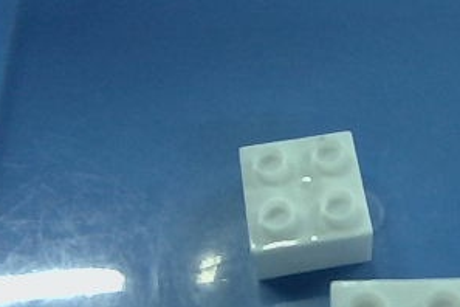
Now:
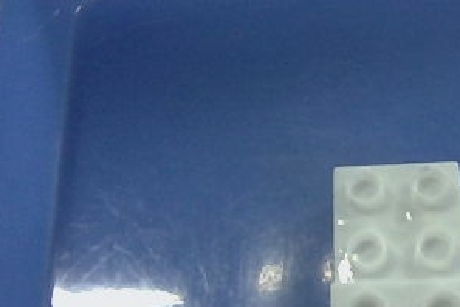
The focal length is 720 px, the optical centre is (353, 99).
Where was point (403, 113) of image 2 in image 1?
[319, 87]
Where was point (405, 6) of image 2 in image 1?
out of view
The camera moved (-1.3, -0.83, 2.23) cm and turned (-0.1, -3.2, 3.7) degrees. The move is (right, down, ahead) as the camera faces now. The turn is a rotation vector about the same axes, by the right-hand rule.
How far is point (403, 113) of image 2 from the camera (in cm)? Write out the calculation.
In image 1: (319, 87)
Lens distortion: small
With the camera's turn undone = (319, 87) rotated by (0.1, 3.2, -3.7) degrees = (358, 87)
Shift in x = 358 - 403 = -45 px
Pixels from centre = 358 - 353 = 5 px
Depth = (focal length * move right - pixels from centre * move ahead) / shift = (720 * (-1.3) - 5 * 2.23) / (-45) = (-936 - 11.15) / (-45) = -947.15 / (-45) = 21.0 cm
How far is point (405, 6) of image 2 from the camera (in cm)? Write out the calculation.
In image 1: out of view, so can't triangulate
Estimated depth ~ 23.8 cm
